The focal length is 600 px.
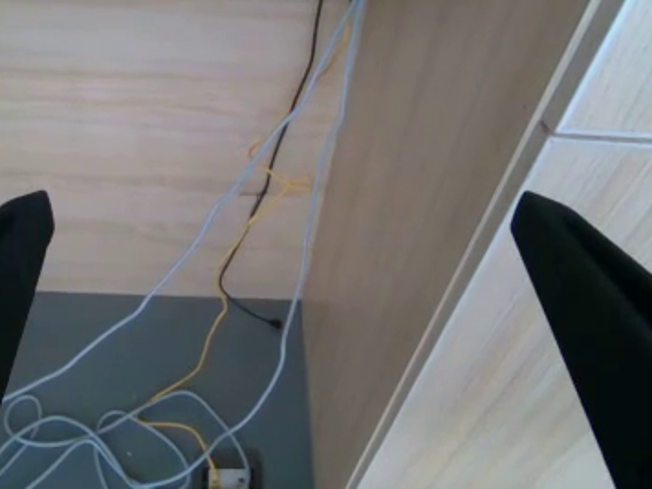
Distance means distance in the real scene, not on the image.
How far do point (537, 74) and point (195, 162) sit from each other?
685 millimetres

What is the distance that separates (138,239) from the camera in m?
1.106

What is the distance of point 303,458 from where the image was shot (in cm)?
107.5

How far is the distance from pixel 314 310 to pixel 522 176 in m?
0.729

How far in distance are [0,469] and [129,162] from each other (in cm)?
55.3

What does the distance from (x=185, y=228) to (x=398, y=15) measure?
1.846 ft

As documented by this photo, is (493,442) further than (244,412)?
No

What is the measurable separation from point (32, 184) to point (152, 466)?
51.9 centimetres

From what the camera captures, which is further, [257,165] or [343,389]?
[257,165]

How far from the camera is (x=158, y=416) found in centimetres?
106.9

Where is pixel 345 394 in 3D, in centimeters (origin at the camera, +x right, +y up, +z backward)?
(2.3, -20.4, -85.4)

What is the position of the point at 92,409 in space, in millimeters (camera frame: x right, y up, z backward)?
(-411, -292, -1058)

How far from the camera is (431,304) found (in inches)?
21.88

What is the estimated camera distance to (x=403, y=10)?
674 millimetres

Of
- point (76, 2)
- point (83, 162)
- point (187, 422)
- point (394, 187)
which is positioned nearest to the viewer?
point (394, 187)

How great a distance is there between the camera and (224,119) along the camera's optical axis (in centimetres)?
93.7

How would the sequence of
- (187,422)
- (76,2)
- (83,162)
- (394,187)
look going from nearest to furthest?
1. (394,187)
2. (76,2)
3. (83,162)
4. (187,422)

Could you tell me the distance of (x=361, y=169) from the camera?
2.669 feet

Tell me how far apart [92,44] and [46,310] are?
1.878ft

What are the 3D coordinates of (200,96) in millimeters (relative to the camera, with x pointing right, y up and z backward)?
(-186, 218, -906)

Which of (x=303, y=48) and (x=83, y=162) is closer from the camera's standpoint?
(x=303, y=48)

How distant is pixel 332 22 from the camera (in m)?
0.833

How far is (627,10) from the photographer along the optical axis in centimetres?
32.6
